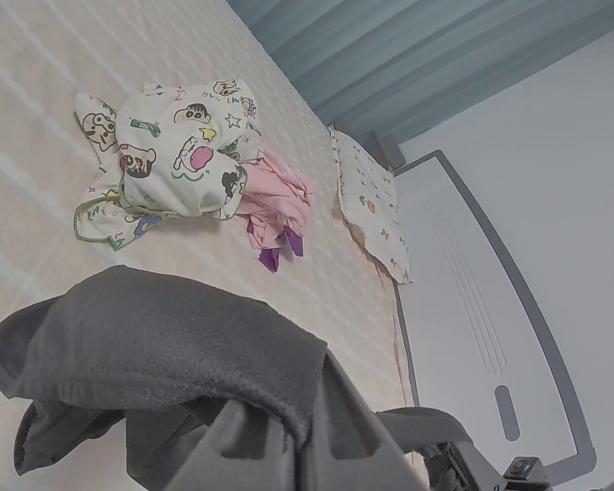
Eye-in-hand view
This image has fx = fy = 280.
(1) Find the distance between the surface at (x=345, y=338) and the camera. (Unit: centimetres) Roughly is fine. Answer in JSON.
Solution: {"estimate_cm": 64}
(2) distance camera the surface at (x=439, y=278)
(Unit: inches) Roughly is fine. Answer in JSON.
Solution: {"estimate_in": 40}
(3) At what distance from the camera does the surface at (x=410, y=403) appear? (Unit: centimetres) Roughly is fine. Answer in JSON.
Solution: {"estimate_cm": 79}
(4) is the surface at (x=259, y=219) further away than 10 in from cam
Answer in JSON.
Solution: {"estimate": true}
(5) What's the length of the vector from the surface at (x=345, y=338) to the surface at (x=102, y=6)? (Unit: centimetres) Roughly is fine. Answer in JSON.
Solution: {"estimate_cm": 83}
